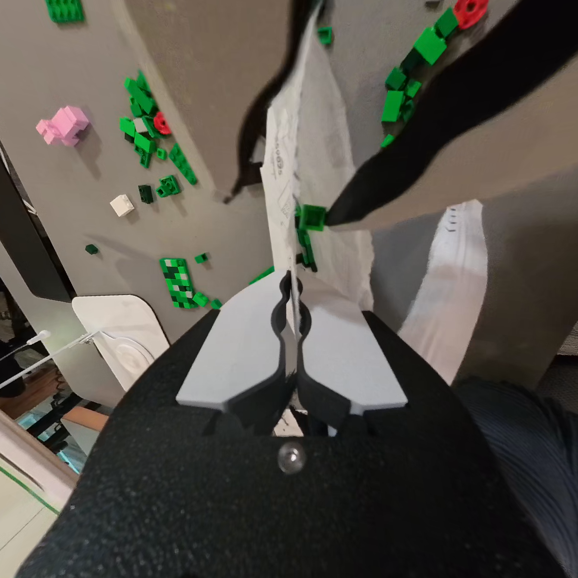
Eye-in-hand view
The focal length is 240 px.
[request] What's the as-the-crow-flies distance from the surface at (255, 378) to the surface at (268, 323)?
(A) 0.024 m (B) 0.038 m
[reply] (A)
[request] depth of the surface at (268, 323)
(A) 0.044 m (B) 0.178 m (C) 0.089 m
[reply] (C)
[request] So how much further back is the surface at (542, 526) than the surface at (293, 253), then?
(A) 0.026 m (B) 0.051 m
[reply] (B)
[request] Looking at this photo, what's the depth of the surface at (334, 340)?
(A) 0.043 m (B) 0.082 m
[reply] (B)
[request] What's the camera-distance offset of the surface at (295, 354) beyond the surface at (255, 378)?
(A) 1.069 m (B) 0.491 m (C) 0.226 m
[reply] (C)
